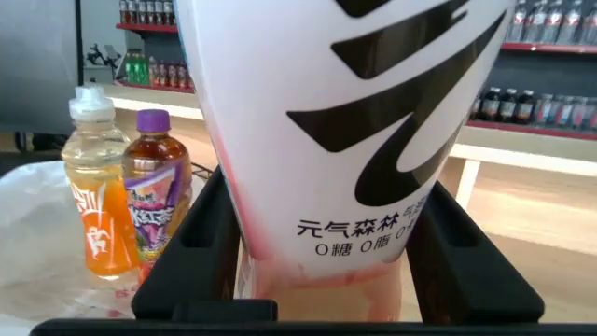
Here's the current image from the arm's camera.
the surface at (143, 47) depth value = 94.5in
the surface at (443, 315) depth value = 3.0in
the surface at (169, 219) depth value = 12.5in
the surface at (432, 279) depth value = 3.3in
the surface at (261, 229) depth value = 3.0in
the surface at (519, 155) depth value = 15.5in
